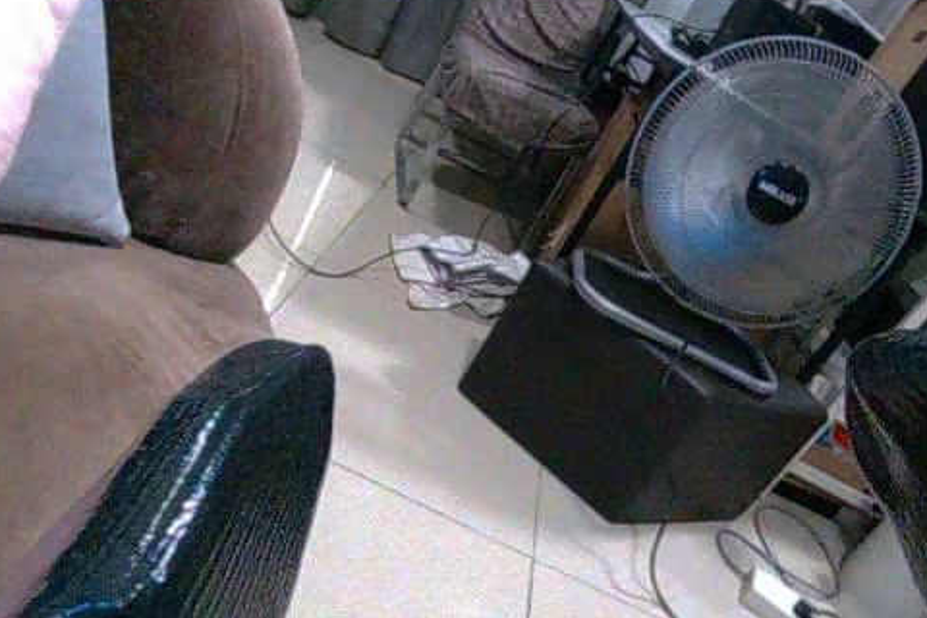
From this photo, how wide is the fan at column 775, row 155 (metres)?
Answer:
0.466 metres.
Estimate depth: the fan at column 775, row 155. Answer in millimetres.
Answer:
1236 millimetres.
